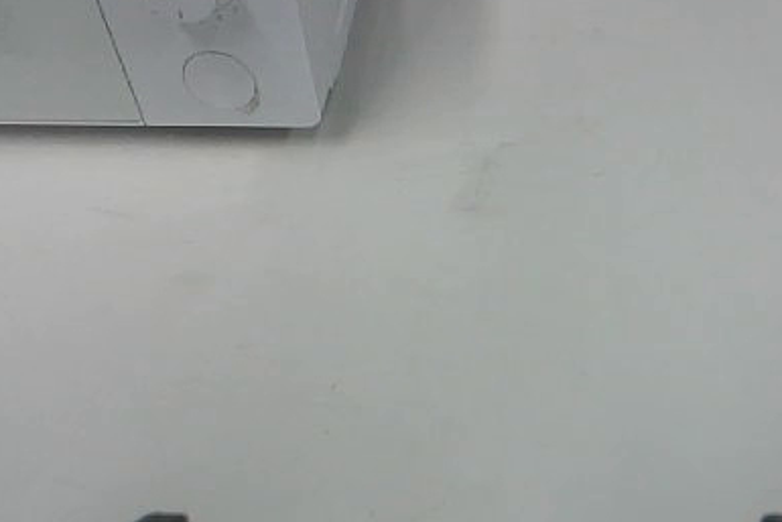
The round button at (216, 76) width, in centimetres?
About 3.6cm across.
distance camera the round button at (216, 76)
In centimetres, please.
Its depth is about 50.1cm.
